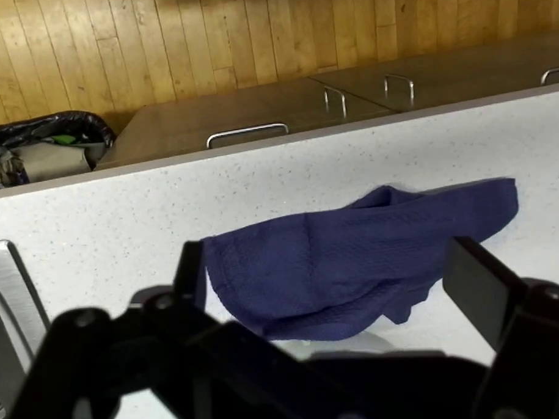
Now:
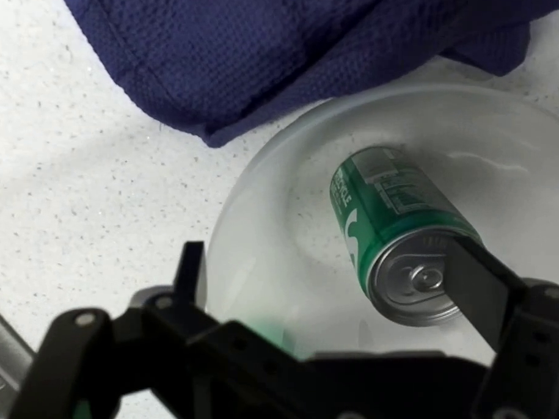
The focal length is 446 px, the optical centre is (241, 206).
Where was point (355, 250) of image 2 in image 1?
hidden
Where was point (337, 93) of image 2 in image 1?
[332, 338]
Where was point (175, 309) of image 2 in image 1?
on the gripper
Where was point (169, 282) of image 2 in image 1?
hidden
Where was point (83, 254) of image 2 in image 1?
hidden
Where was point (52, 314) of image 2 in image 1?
hidden
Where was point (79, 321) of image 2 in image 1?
on the gripper
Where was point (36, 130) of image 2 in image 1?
hidden
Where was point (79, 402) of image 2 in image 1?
on the gripper
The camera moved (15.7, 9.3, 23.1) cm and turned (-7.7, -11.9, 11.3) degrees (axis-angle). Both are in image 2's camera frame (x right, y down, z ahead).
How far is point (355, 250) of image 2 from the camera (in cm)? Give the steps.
Same point in image 1: hidden, so can't triangulate
Depth by eye ≈ 21.7 cm
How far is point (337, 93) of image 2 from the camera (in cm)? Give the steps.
Same point in image 1: (332, 338)
Lens distortion: small
Without the rotation = (332, 338) rotated by (7.7, 11.9, -11.3) degrees = (450, 252)
Shift in y = 252 − 93 = 159 px
Pixels from centre = 252 − 206 = 46 px
Depth = (focal length × move down − pixels from centre × move ahead) ÷ shift = (446 × 9.3 − 46 × 23.1) ÷ 159 = (4147.8 − 1062.6) ÷ 159 = 3085.2 ÷ 159 = 19.4 cm
